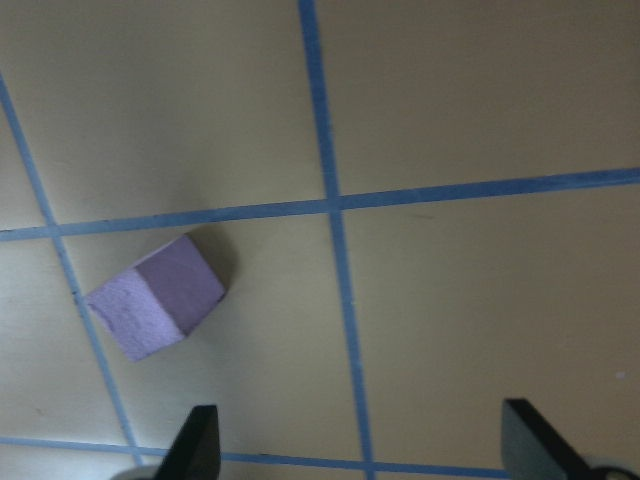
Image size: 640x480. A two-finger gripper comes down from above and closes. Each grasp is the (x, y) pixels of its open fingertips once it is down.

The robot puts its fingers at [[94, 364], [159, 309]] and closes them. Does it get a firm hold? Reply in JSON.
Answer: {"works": false, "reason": "finger_hits_object"}

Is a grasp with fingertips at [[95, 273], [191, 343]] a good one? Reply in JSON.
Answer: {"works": true}

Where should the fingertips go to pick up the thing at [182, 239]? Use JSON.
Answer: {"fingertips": [[115, 254], [192, 339]]}

